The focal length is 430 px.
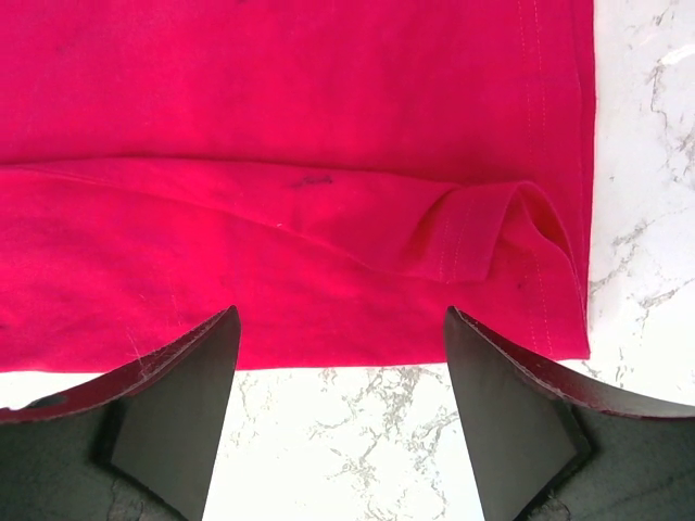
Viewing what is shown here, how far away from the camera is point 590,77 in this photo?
189mm

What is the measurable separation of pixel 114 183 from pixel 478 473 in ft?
0.73

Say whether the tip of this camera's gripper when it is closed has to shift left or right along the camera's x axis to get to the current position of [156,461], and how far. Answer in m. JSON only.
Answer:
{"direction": "left", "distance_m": 0.036}

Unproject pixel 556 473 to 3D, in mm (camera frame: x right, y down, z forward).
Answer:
(35, 36, 70)

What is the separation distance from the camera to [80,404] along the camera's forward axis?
7.2cm

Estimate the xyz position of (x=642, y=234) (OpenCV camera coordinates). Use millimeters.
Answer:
(139, -12, 197)

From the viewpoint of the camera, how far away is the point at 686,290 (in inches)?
7.77

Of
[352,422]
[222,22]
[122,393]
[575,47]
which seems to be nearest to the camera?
[122,393]

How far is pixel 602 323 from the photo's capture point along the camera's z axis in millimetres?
207

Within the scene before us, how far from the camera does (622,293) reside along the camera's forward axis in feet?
0.66

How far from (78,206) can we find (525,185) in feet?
0.79

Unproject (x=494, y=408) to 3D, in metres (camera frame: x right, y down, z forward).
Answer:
(0.035, 0.035, 0.100)

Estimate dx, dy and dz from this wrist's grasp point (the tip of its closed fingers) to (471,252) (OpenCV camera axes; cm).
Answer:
(6.1, -2.5, 4.9)

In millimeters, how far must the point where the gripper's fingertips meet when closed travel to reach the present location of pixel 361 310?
74

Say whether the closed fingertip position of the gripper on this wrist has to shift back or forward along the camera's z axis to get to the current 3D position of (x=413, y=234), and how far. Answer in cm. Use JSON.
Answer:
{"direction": "forward", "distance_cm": 5.5}

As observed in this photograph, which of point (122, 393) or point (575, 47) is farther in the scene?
point (575, 47)

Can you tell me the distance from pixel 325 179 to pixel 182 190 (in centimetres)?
7.8

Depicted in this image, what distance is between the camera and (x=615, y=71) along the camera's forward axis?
187mm

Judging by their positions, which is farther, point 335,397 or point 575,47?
point 335,397

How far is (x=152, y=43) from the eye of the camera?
22.1cm

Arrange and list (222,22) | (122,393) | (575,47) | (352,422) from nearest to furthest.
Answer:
1. (122,393)
2. (575,47)
3. (222,22)
4. (352,422)

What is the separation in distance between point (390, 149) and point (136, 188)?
0.452ft

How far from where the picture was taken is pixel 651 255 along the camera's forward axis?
0.20 m

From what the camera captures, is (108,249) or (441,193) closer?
(441,193)

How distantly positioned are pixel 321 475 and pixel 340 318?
10.1 cm

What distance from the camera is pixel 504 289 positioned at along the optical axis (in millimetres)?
204

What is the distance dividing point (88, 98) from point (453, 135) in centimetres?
19.9
